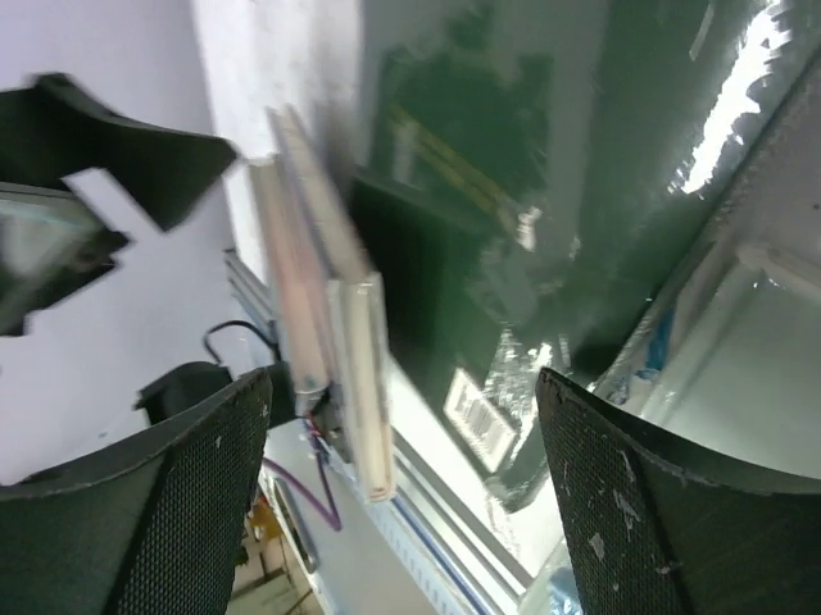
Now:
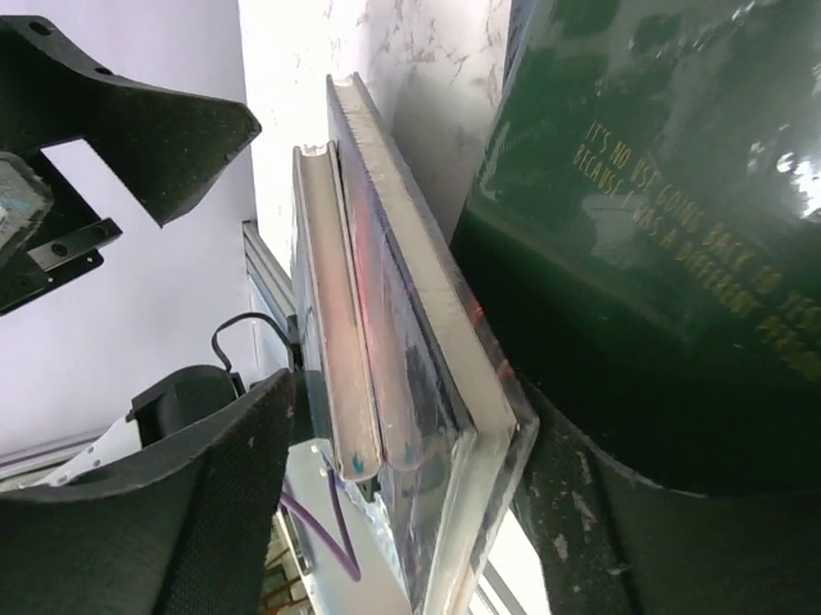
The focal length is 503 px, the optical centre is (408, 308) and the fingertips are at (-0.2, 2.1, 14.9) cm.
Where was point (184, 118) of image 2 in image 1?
[180, 150]
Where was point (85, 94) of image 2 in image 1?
[101, 133]
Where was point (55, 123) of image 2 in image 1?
[76, 157]
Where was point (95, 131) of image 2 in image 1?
[109, 162]
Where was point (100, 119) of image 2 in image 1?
[113, 153]
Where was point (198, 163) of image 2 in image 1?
[192, 183]
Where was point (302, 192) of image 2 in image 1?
[256, 196]
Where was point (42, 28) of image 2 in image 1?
[64, 82]
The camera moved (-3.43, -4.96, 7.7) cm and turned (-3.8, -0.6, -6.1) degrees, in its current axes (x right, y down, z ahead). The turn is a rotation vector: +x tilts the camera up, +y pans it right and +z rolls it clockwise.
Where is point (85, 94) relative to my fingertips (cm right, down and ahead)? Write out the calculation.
Match in image 1: (101, 133)
Lens distortion: too large to triangulate
Depth by eye ≈ 20.7 cm
Right of the camera ≈ -13.5 cm
Down from the camera ≈ -9.0 cm
Offset = (right, down, depth) − fingertips = (-13.5, -9.0, 20.7) − (-0.2, 2.1, 14.9) = (-13.3, -11.1, 5.8) cm
Between the fingers? no
